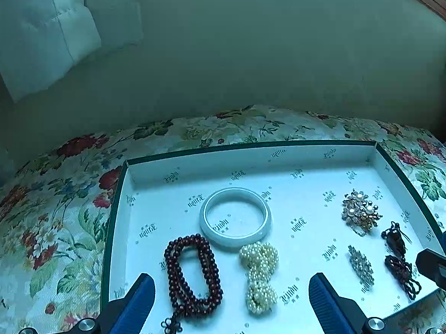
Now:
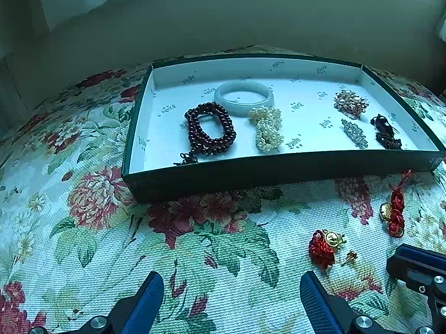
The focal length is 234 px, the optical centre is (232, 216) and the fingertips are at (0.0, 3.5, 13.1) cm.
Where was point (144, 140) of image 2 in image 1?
[121, 286]
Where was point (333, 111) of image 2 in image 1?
[341, 227]
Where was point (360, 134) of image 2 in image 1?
[367, 268]
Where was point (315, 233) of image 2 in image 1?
out of view
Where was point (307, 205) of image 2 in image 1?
out of view
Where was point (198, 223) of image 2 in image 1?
out of view
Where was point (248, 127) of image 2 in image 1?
[239, 272]
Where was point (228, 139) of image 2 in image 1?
[214, 301]
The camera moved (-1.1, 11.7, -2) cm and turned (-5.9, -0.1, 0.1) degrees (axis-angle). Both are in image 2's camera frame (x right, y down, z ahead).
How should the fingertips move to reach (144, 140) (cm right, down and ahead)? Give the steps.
In image 1: (121, 286)
Lens distortion: too large to triangulate
Depth: about 20.8 cm
Right of the camera: about -8.5 cm
Down from the camera: about -7.4 cm
Offset = (right, down, depth) - fingertips = (-8.5, -7.4, 20.8) - (0.0, 3.5, 13.1) = (-8.5, -10.9, 7.7) cm
Between the fingers? no
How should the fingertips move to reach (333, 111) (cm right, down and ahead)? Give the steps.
In image 1: (341, 227)
Lens distortion: too large to triangulate
Depth: about 24.8 cm
Right of the camera: about 12.5 cm
Down from the camera: about -12.9 cm
Offset = (right, down, depth) - fingertips = (12.5, -12.9, 24.8) - (0.0, 3.5, 13.1) = (12.5, -16.4, 11.7) cm
Between the fingers? no
